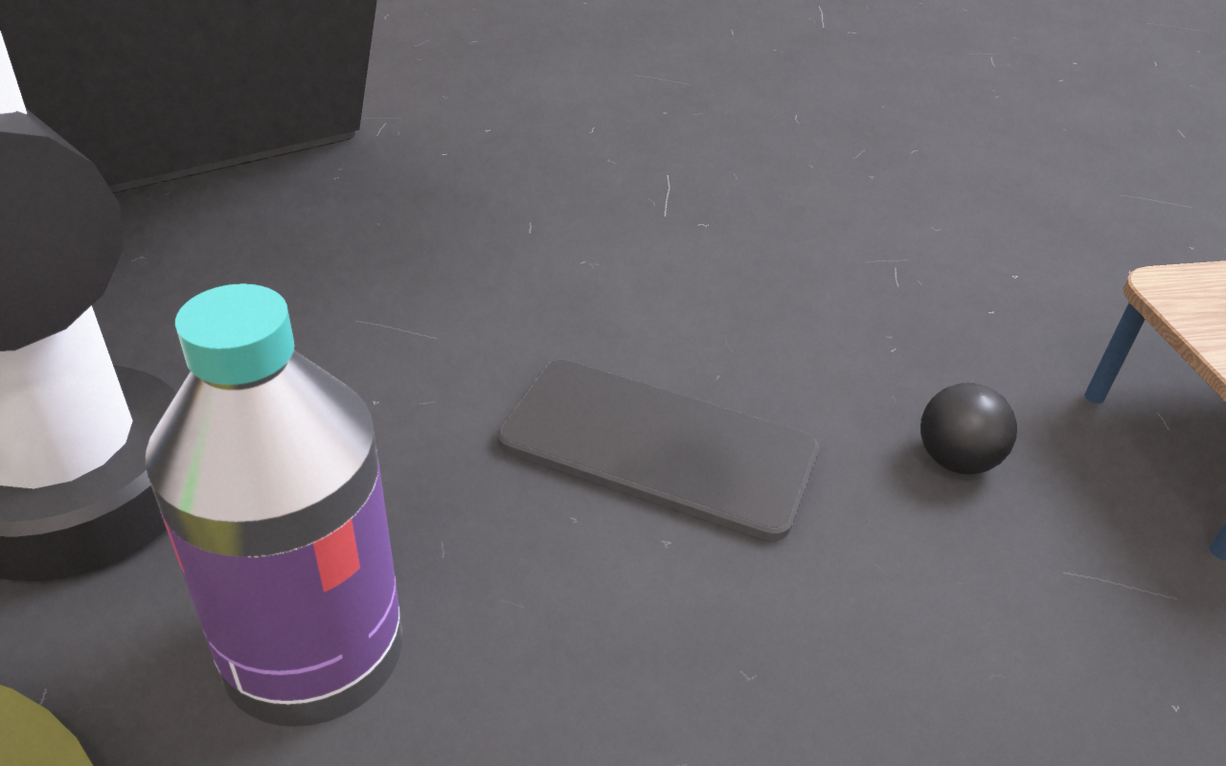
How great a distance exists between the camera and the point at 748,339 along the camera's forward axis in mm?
546

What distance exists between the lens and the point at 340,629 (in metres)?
0.335

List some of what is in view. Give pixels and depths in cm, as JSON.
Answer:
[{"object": "ball", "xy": [968, 428], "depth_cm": 44.9}]

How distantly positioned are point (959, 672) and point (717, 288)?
0.264 m

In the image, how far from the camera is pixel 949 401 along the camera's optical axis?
457mm

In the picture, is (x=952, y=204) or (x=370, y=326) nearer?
(x=370, y=326)

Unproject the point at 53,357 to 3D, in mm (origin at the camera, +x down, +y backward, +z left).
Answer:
(-9, -365, 204)

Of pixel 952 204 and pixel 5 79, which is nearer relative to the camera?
pixel 5 79

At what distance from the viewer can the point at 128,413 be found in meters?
0.420

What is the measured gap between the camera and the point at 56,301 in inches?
13.46

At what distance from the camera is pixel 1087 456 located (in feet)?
1.609

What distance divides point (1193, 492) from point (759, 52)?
52.2cm

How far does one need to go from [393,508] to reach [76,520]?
12.3cm

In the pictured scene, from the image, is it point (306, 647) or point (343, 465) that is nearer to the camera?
point (343, 465)

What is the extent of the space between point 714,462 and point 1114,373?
217mm

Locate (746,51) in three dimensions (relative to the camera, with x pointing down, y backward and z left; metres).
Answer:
(-0.281, -0.847, -0.113)

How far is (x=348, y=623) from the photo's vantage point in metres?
0.336

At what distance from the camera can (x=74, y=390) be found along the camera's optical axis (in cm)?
37.8
